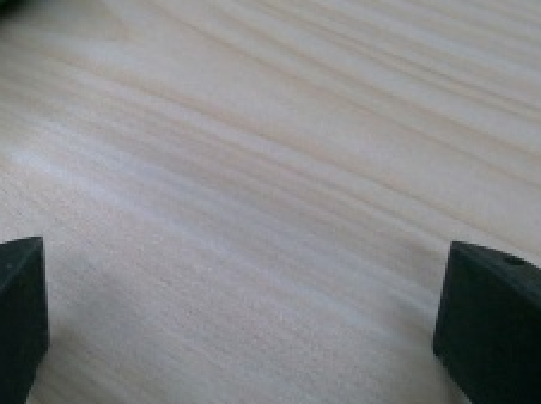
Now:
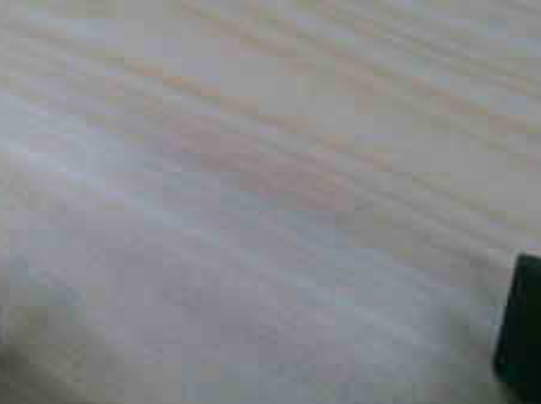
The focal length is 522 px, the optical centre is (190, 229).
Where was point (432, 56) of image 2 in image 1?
[435, 81]
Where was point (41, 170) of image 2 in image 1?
[63, 185]
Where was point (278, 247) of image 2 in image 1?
[288, 261]
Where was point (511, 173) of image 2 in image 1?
[511, 194]
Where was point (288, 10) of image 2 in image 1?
[298, 37]
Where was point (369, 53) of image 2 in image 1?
[376, 78]
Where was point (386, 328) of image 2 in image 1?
[391, 340]
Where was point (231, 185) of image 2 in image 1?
[242, 201]
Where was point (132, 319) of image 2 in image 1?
[148, 327]
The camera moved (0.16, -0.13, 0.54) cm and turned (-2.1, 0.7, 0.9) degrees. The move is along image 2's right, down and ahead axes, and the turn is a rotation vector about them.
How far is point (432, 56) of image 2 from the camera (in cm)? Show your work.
Match in image 1: (435, 81)
Lens distortion: small
With the camera's turn undone = (435, 81) rotated by (2.1, -0.7, -0.9) degrees = (427, 57)
Shift in x = 427 − 432 = -5 px, too small to triangulate
Depth by eye ≈ 13.2 cm
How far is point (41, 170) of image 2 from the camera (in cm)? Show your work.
Match in image 1: (63, 185)
Lens distortion: small
With the camera's turn undone = (63, 185) rotated by (2.1, -0.7, -0.9) degrees = (55, 168)
Shift in x = 55 − 41 = 14 px
Pixels from centre = 55 − 190 = -135 px
Depth = (focal length × move right − pixels from centre × move ahead) ÷ shift = (522 × 0.16 − (-135) × 0.54) ÷ 14 = (83.52 − (-72.9)) ÷ 14 = 156.42 ÷ 14 = 11.2 cm
